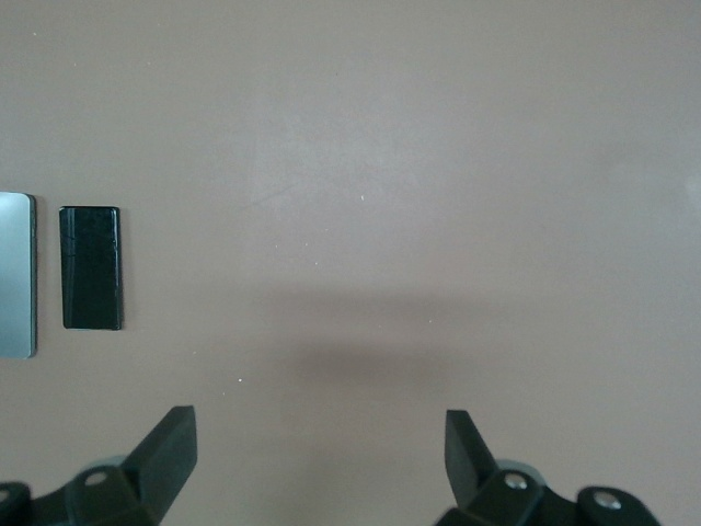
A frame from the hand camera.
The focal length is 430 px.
(1) Estimate depth: pixel x=551, y=113. Report lengths in centimeters. Roughly is fine. Answer in a sentence.
Solution: Its depth is about 52 centimetres.
(2) Estimate depth: pixel x=662, y=503. Report lengths in centimeters. Roughly is fine. Answer in a sentence.
Solution: The camera is 57 centimetres from pixel x=662, y=503.
(3) Judging from the image, how far is pixel x=341, y=253 from pixel x=450, y=347? Report lengths in centimeters. Roughly is fine. Tell me briefly.
Solution: 19 centimetres or so.
(4) If you measured straight from pixel x=207, y=331 to pixel x=551, y=113 with a ruler, what would you get? Report lengths in centimeters. Roughly is fine. Tell me briefly.
Solution: Around 51 centimetres.
(5) How far off is pixel x=450, y=347 from whoever took this picture? Report lengths in centimeters. Roughly is fine. Tell me briefly.
Solution: Estimated at 55 centimetres.
(6) Let me know the depth of pixel x=338, y=163. Report lengths in centimeters. Roughly is fine. Tell me briefly.
Solution: Somewhere near 53 centimetres.
